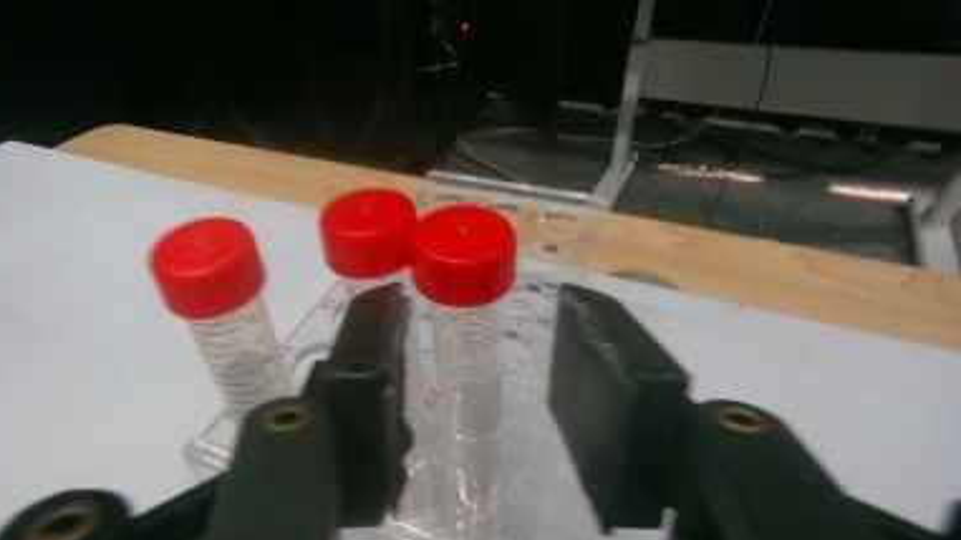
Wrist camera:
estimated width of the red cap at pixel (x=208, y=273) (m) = 0.019
